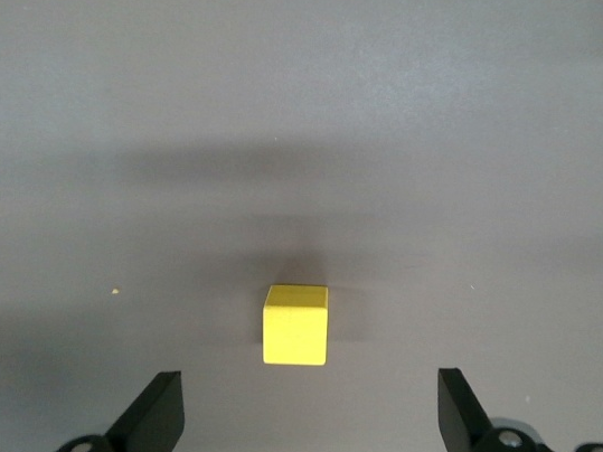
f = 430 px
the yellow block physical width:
0.05 meters
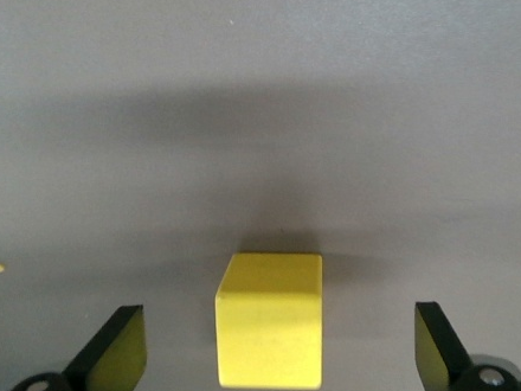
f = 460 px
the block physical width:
0.05 meters
